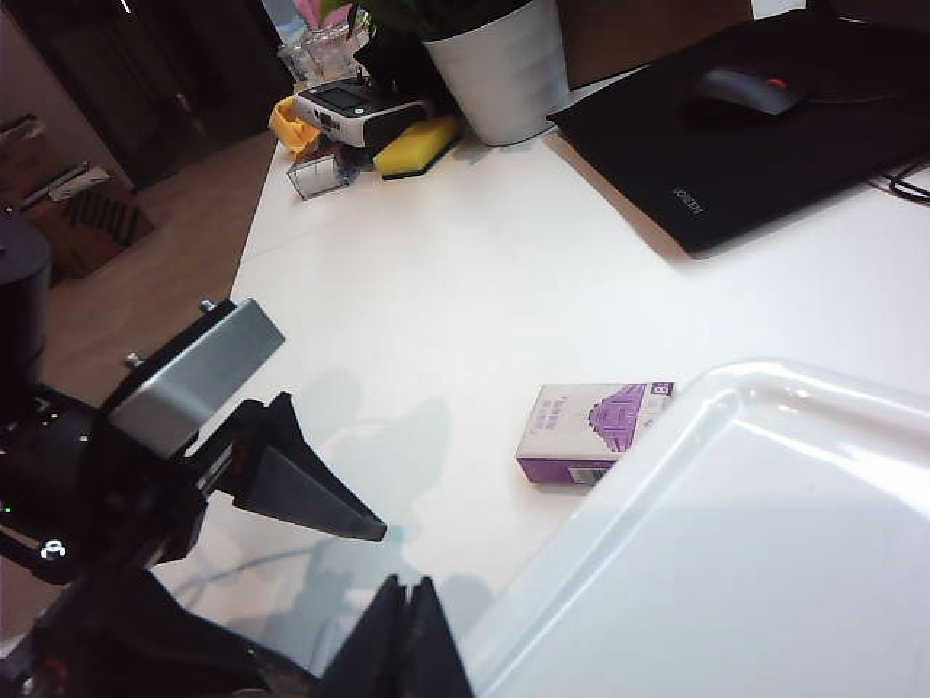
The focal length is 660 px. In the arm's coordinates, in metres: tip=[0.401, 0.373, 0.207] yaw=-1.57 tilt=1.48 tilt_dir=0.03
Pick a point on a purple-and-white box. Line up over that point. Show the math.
Purple-and-white box: at (583, 428)
Going straight down, the gripper lands: below the picture
Error right in the picture: about 0.011 m
Error up in the picture: about 0.191 m
Picture right, in the arm's axes = (cos(yaw), sin(yaw)) = (cos(-1.57), sin(-1.57)) = (0.001, -1.000)
Picture up, in the arm's axes = (-sin(yaw), cos(yaw)) = (1.000, 0.001)
Move = error right * picture right + error up * picture up = 0.011 * (0.001, -1.000) + 0.191 * (1.000, 0.001) = (0.191, -0.011) m
Goal = tip + move = (0.401, 0.373) + (0.191, -0.011) = (0.592, 0.362) m
Length of the move = sqrt(0.191^2 + (-0.011)^2) = 0.191 m
Already lined up (within 0.02 m)? 0.191 >= 0.02, so no
